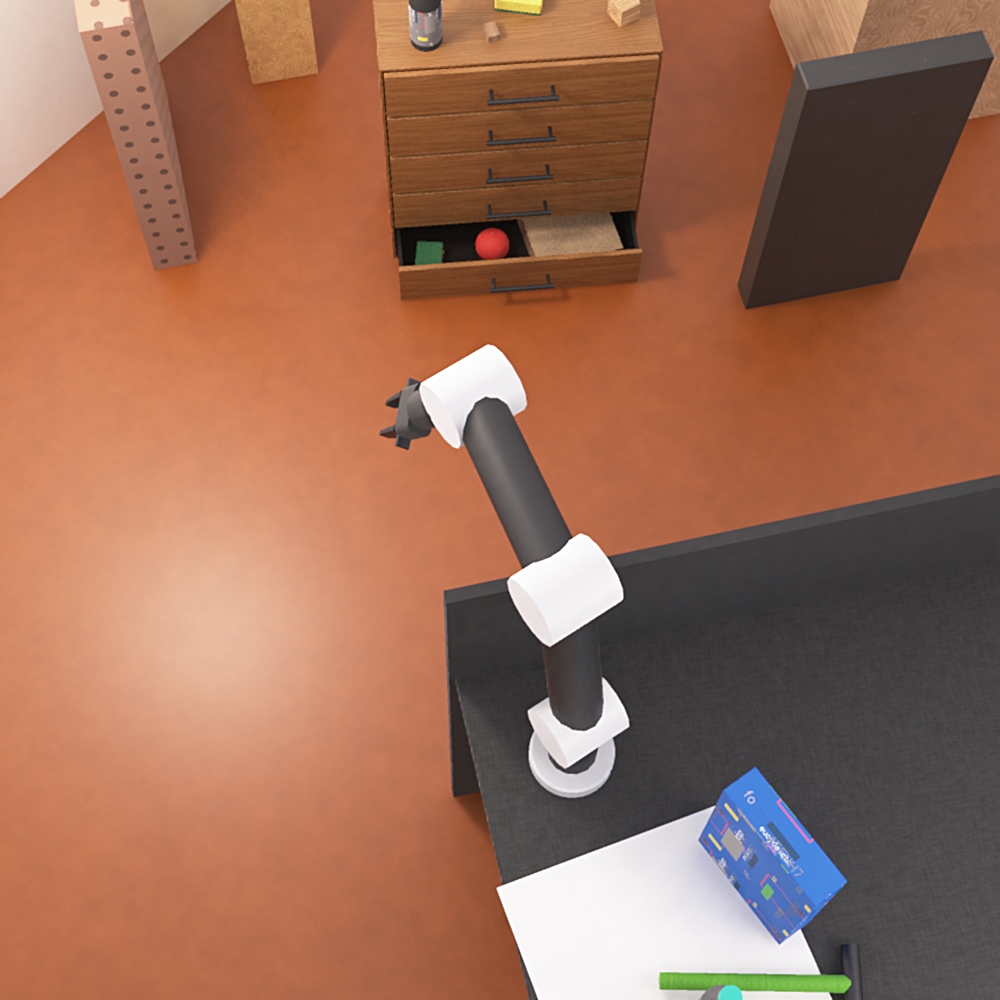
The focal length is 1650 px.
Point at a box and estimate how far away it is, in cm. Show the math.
Position in the image: (769, 856)
Edges: (720, 797), (814, 915)
Size in the image = √((814 - 720)² + (915 - 797)²) = 151 px
Actual size ≈ 19.7 cm
Distance from the camera = focal length × actual size / size in the image = 1650 × 19.7 / 151 = 215.3 cm
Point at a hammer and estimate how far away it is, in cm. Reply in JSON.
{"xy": [777, 981], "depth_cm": 236.0}
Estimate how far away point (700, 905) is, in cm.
243.0
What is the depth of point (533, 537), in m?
2.057
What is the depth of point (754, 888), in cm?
235.3
